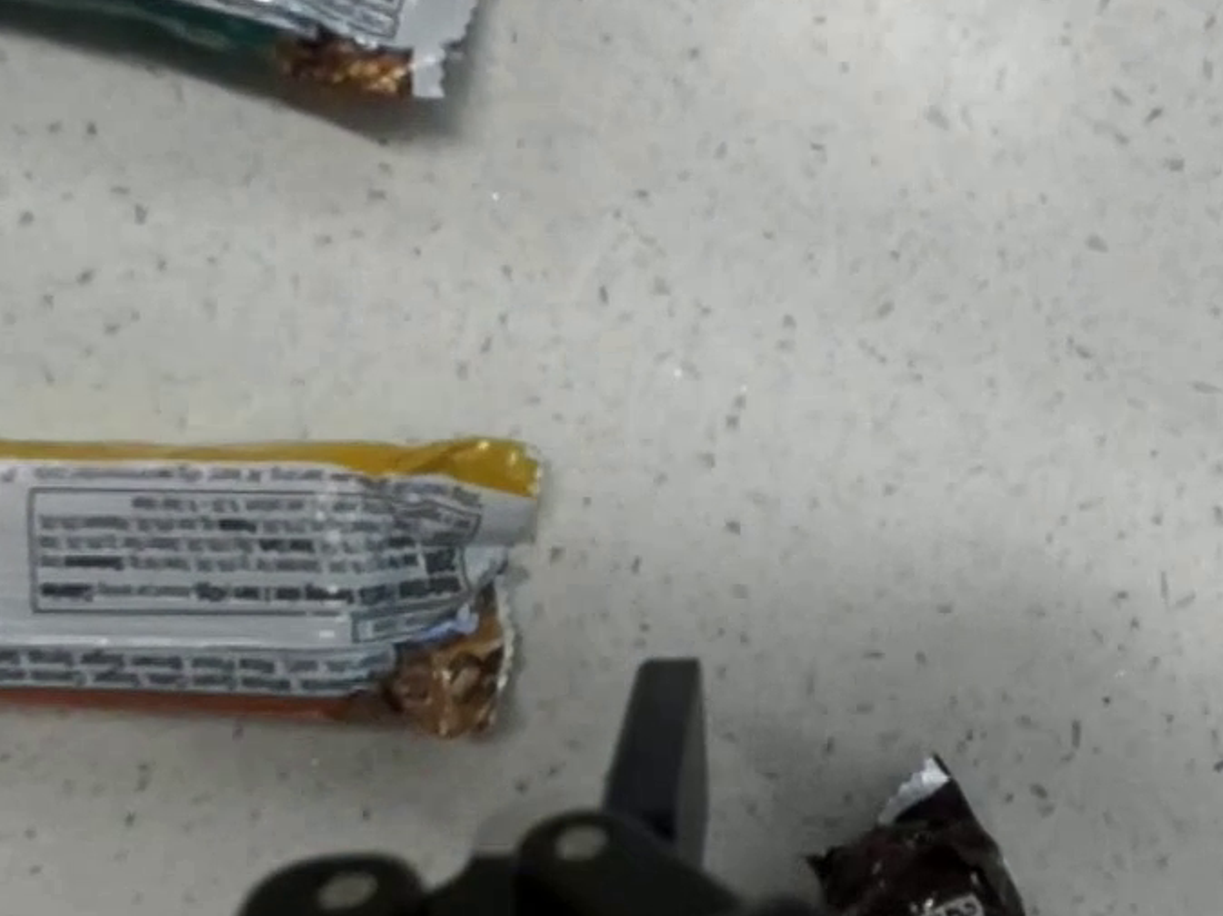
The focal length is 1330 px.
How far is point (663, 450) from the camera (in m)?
0.215
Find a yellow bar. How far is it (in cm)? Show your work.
Position in the image: (147, 554)
Opposite edges: (143, 695), (157, 447)
Apparent span = sqrt((157 - 143)**2 + (695 - 447)**2) = 248 px
True span ~ 3.7 cm
Depth = focal length * true span / apparent span = 1330 * 3.7 / 248 = 19.8 cm
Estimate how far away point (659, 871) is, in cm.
11.2
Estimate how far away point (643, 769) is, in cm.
13.0
